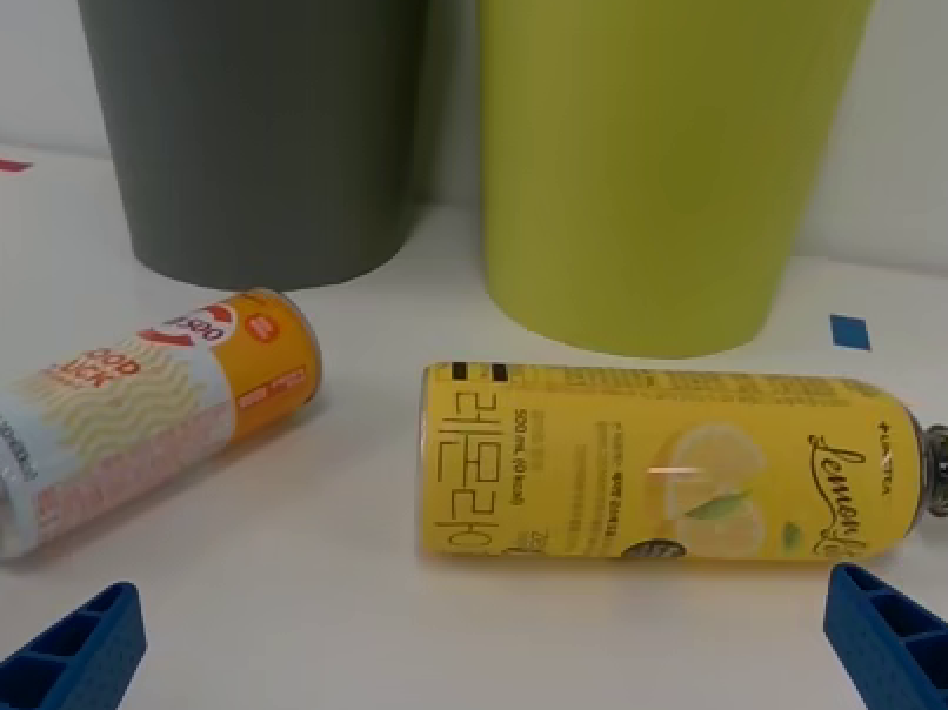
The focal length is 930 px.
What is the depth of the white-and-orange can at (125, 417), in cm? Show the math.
True size ≈ 5.4 cm
Opposite edges: (95, 348), (157, 488)
Size in the image = sqrt((157 - 95)^2 + (488 - 348)^2) = 153 px
Depth = focal length * true size / size in the image = 930 * 5.4 / 153 = 32.8 cm
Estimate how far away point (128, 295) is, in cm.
47.9
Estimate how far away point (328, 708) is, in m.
0.259
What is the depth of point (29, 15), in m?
0.622
